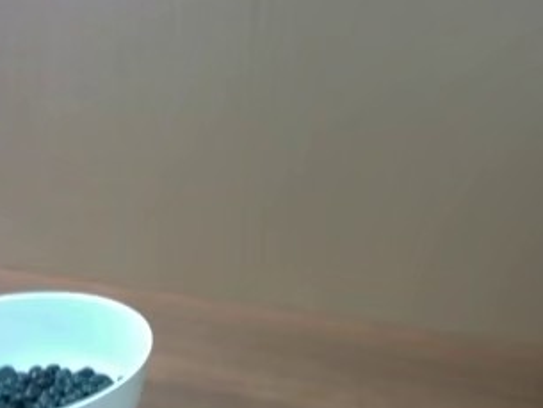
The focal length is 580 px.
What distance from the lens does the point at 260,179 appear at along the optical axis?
25.17 inches

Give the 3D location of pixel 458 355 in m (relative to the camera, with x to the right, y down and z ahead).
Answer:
(0.193, 0.156, 0.571)

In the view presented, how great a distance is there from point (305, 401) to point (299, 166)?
0.25 metres

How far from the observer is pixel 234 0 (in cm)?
60.5

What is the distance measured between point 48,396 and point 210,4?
0.41 meters

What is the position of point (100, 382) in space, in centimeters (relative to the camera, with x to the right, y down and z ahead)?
(-12.0, 12.6, 41.1)

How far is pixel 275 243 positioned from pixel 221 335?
11.9 centimetres

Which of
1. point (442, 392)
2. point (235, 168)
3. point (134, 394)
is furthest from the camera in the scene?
point (235, 168)

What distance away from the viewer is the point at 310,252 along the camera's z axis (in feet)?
2.10

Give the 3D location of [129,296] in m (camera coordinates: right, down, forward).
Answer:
(-0.167, 0.111, 0.695)

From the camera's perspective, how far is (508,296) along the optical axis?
1.929 ft

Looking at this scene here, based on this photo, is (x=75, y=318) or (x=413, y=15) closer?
(x=75, y=318)

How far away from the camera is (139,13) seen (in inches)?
25.08

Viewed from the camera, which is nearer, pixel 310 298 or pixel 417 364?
pixel 417 364

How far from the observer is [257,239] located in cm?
65.7

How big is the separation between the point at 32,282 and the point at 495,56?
22.96 inches

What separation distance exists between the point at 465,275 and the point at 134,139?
15.58 inches

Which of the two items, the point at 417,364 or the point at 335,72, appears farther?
the point at 335,72

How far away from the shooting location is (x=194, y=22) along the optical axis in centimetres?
62.1

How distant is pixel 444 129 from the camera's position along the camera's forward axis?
0.57 m

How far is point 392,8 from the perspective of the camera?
0.56 meters

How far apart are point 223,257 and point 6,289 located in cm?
26.2

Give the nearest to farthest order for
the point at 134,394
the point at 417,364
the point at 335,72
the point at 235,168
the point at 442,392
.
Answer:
the point at 134,394 → the point at 442,392 → the point at 417,364 → the point at 335,72 → the point at 235,168
